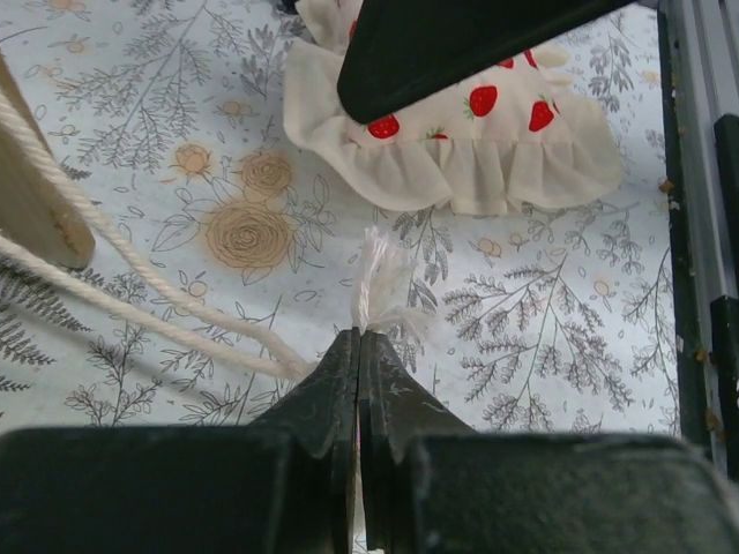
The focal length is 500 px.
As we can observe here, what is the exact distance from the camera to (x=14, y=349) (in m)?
0.20

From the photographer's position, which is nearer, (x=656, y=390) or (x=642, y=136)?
(x=656, y=390)

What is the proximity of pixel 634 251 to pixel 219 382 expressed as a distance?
0.804 ft

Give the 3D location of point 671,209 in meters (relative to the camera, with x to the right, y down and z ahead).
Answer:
(0.197, -0.044, 0.321)

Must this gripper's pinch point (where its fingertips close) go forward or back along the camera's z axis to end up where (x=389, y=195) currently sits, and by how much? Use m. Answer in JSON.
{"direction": "forward", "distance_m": 0.108}

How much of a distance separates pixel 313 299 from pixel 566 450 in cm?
21.0

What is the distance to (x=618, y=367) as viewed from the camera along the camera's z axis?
0.25 m

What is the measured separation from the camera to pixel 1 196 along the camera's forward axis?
18.0cm

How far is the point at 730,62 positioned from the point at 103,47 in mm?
490

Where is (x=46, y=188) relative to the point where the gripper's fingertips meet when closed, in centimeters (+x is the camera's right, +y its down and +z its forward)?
(-11.4, -5.2, 2.7)

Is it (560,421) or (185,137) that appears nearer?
(560,421)

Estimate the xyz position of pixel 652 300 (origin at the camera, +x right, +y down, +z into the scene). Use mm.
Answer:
(161, 13, 278)

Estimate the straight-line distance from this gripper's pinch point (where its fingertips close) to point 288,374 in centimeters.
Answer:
7.8

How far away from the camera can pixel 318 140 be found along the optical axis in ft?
0.82

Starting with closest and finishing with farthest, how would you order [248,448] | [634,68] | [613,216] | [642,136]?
[248,448] → [613,216] → [642,136] → [634,68]

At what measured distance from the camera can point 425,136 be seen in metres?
0.27

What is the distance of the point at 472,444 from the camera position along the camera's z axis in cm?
3.3

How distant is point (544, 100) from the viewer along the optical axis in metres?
0.28

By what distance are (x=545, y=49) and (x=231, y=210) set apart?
0.23 m

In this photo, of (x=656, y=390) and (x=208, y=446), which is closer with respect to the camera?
(x=208, y=446)

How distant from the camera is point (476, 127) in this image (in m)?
0.27

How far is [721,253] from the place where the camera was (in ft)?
1.00

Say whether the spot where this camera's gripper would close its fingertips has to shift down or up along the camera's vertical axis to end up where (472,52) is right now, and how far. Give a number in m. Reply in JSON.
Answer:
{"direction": "up", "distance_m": 0.072}

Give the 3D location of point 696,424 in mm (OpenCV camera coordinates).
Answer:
(166, 74, 247)

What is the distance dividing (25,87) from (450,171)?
0.768 feet

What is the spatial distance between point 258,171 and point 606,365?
0.686 feet

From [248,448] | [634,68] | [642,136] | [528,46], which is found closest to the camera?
[248,448]
